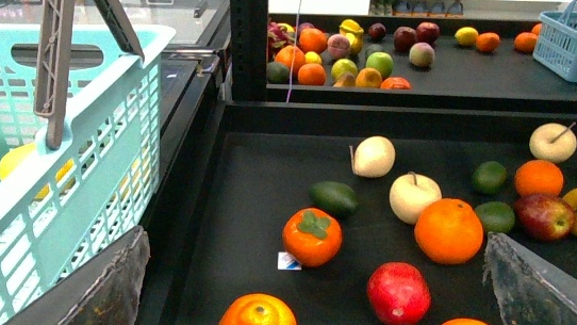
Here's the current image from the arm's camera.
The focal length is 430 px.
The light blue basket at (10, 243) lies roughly 208 mm from the fingertips.
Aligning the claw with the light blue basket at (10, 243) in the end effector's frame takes 158 mm left and 90 mm down.
